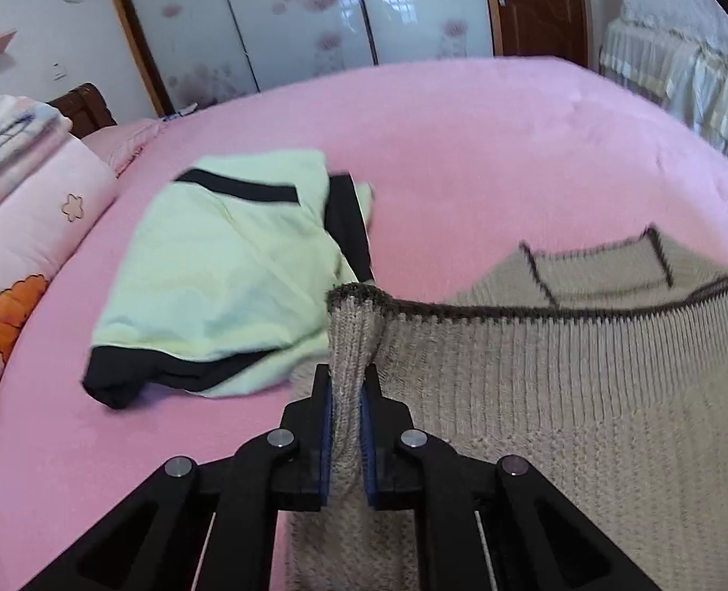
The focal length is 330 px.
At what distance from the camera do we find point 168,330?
241 millimetres

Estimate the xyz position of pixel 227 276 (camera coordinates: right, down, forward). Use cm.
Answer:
(-11.7, -1.6, 26.6)

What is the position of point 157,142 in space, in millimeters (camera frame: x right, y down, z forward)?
(-764, -577, 960)

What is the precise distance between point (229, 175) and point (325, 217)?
16.2cm

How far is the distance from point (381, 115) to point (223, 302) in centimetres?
52.5

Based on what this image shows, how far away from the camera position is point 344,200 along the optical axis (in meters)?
0.326

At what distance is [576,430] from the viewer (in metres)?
0.127

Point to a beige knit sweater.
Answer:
(581,410)

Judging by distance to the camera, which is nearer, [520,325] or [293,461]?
[293,461]

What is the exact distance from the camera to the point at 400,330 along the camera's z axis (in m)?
0.165

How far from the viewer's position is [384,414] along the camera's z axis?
0.091 metres

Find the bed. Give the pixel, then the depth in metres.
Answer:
(501,142), 0.433 metres

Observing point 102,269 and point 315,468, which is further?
point 102,269

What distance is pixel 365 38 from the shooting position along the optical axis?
137.8 centimetres

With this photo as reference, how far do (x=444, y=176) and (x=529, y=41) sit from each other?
2.474 metres

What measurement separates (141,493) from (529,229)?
0.343 meters

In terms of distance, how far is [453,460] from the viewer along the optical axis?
0.228ft

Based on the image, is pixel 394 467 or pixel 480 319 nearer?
pixel 394 467

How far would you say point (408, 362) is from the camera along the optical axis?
0.157 metres
